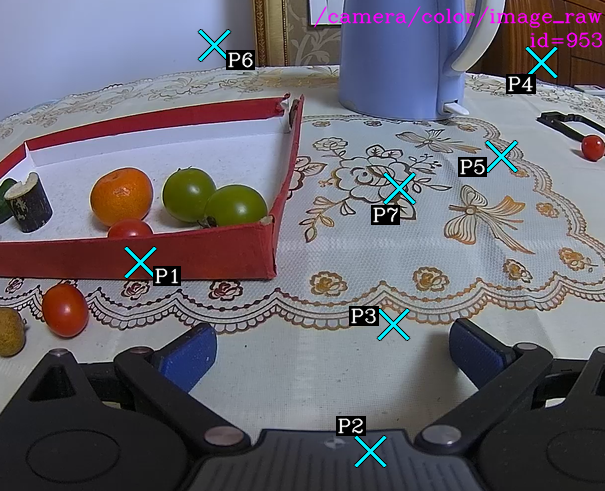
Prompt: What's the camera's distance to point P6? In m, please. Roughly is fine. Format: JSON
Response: {"result_m": 0.84}

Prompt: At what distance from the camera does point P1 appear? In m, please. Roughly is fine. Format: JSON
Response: {"result_m": 0.18}

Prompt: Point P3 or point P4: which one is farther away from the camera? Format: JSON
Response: {"result": "point P4"}

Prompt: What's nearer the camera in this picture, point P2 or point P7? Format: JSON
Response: {"result": "point P2"}

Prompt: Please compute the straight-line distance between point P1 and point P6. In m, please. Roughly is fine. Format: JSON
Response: {"result_m": 0.86}

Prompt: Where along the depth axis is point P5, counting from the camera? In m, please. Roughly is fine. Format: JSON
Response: {"result_m": 0.29}

